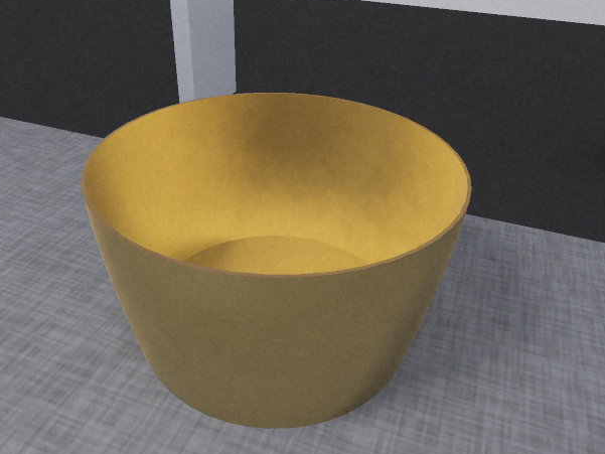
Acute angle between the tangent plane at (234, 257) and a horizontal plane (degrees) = 0°
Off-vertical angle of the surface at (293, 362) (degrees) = 8°
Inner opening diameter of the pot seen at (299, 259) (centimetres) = 18.2 cm
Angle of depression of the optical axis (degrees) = 34°
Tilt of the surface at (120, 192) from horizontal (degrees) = 84°
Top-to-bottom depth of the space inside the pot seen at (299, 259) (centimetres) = 10.2 cm
